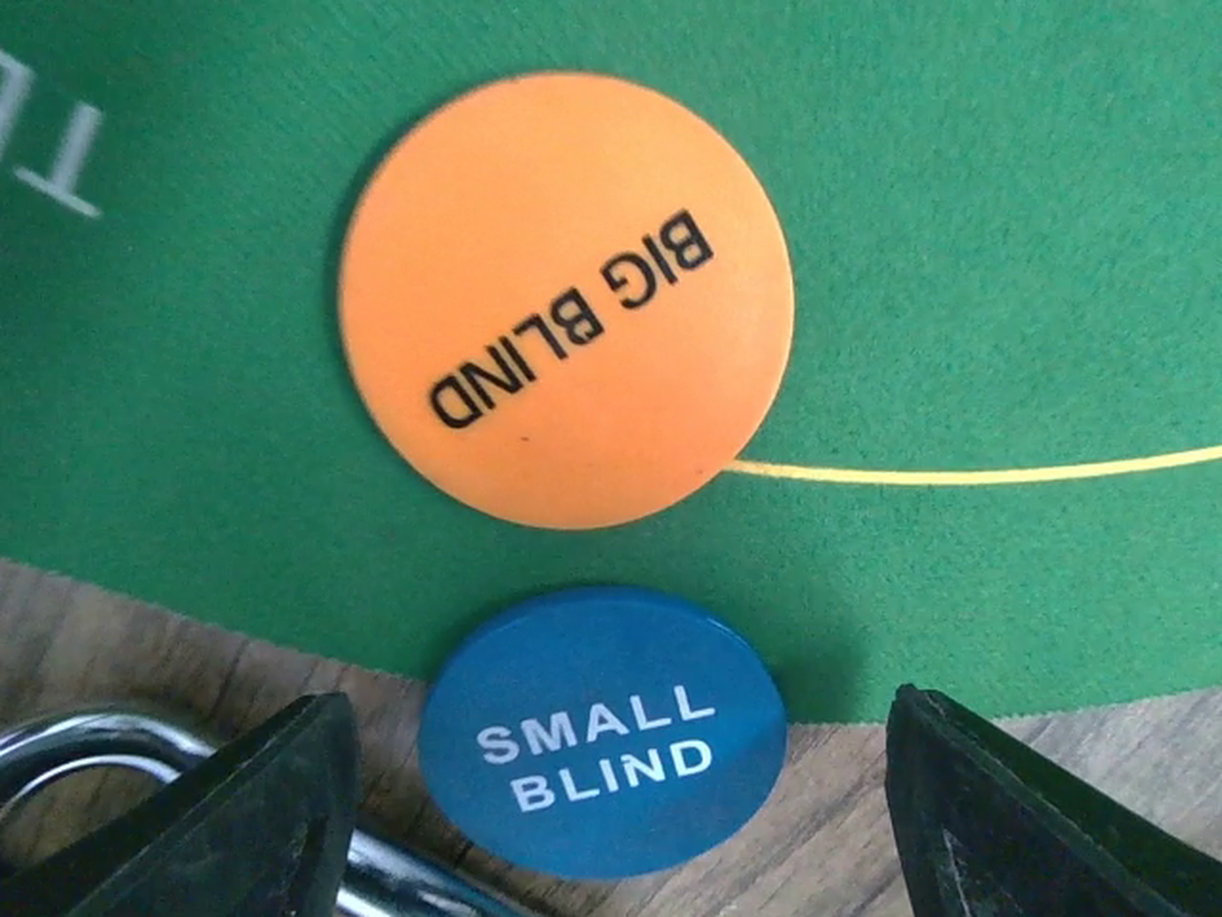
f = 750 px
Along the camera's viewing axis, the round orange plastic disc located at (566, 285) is 0.079 metres out.
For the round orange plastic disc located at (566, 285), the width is 0.049 metres.
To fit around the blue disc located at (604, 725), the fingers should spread 0.048 metres.
